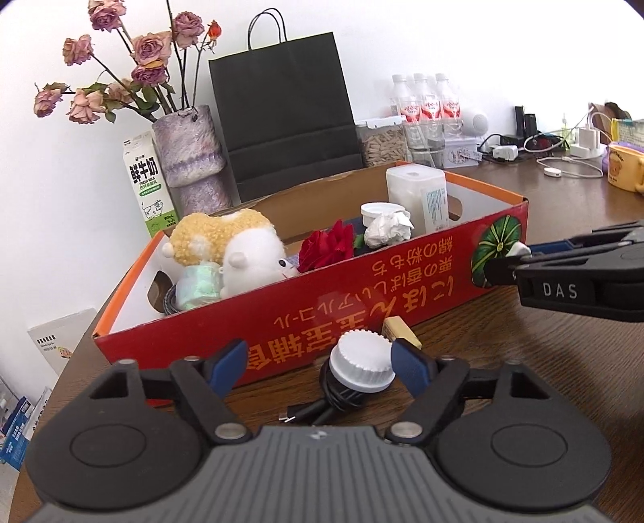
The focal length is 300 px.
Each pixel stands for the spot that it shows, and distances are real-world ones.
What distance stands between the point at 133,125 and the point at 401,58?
0.656m

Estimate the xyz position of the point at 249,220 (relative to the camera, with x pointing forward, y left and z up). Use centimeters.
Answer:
(26.7, 6.4, 4.4)

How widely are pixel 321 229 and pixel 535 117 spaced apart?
30.35 inches

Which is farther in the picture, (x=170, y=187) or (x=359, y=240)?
(x=170, y=187)

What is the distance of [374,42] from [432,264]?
651mm

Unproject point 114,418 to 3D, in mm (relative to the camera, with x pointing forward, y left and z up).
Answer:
(53, 49, -36)

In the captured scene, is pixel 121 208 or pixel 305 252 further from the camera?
pixel 121 208

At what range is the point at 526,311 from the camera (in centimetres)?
18.7

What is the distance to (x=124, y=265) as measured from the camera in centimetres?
68.7

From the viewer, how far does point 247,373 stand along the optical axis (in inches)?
7.17

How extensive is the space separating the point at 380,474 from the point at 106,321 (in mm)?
195

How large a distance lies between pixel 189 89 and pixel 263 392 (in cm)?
62.4

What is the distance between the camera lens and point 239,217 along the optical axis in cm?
26.8

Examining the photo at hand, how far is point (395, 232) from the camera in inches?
8.43

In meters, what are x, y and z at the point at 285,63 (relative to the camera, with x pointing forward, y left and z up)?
(0.473, 0.064, 0.391)

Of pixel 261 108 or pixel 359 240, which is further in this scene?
pixel 261 108

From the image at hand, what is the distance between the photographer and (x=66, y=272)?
2.148 feet

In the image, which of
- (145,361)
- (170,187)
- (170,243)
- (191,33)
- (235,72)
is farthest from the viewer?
(170,187)

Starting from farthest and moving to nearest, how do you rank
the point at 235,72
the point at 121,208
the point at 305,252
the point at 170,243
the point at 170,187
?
the point at 121,208 → the point at 170,187 → the point at 235,72 → the point at 170,243 → the point at 305,252

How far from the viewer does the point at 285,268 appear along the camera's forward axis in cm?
23.4

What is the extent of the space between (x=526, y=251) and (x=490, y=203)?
0.249ft

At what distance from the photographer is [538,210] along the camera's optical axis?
32.6cm

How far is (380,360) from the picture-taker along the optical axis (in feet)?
0.527
